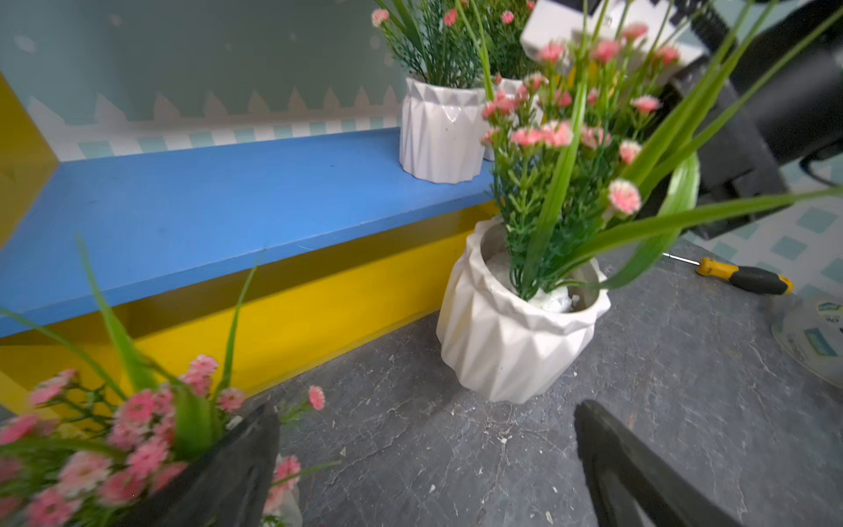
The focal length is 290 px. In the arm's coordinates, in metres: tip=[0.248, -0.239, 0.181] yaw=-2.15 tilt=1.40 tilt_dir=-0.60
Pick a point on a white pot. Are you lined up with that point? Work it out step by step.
White pot: pixel (443, 125)
Going straight down, the gripper lands: below the picture
Offset right in the picture ≈ 0.014 m
Offset up in the picture ≈ 0.229 m
Picture right, in the arm's axes = (cos(yaw), sin(yaw)) = (cos(-2.15), sin(-2.15)) = (-0.547, -0.837)
Picture up, in the arm's axes = (-sin(yaw), cos(yaw)) = (0.837, -0.547)
Move = offset right × picture right + offset up × picture up = 0.014 × (-0.547, -0.837) + 0.229 × (0.837, -0.547) = (0.184, -0.137) m
Target = tip + move = (0.248, -0.239) + (0.184, -0.137) = (0.432, -0.376) m
Distance to move = √(0.184² + (-0.137)²) = 0.229 m
Lined up (within 0.02 m)? 0.229 ≥ 0.02, so no
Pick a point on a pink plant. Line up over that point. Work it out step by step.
Pink plant: pixel (625, 198)
Going straight down, the gripper lands: below the picture
Offset right in the picture ≈ 0.061 m
Offset up in the picture ≈ 0.041 m
Picture right, in the arm's axes = (cos(yaw), sin(yaw)) = (cos(-2.15), sin(-2.15)) = (-0.547, -0.837)
Picture up, in the arm's axes = (-sin(yaw), cos(yaw)) = (0.837, -0.547)
Move = offset right × picture right + offset up × picture up = 0.061 × (-0.547, -0.837) + 0.041 × (0.837, -0.547) = (0.001, -0.073) m
Target = tip + move = (0.248, -0.239) + (0.001, -0.073) = (0.249, -0.312) m
Distance to move = √(0.001² + (-0.073)²) = 0.073 m
Already lined up (within 0.02 m)? 0.073 ≥ 0.02, so no
